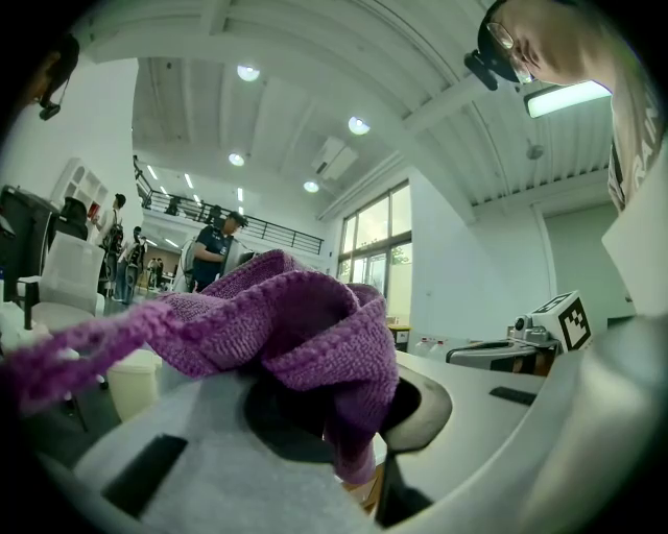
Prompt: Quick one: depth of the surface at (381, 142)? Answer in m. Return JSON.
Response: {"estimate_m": 3.644}

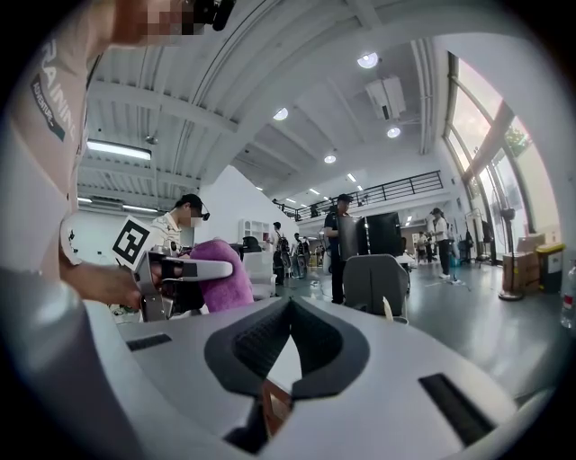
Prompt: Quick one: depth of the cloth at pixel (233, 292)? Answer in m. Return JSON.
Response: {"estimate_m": 0.196}

